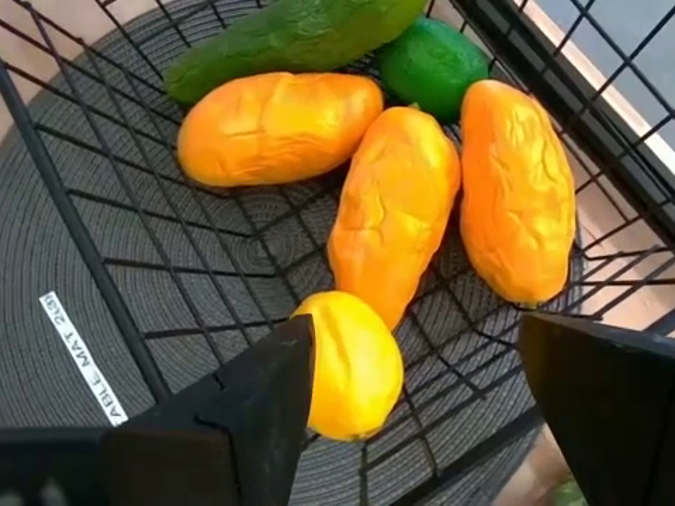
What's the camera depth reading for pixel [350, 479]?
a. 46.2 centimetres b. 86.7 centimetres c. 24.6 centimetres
c
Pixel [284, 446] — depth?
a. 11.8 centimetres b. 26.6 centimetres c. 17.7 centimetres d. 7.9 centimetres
d
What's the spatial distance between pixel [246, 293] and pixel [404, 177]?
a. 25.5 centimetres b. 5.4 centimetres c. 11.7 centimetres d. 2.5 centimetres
c
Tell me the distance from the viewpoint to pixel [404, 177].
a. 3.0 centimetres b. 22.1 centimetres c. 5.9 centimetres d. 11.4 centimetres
b
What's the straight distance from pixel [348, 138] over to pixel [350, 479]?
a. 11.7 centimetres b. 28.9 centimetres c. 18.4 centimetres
c
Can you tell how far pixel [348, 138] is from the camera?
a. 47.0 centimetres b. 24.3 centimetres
b
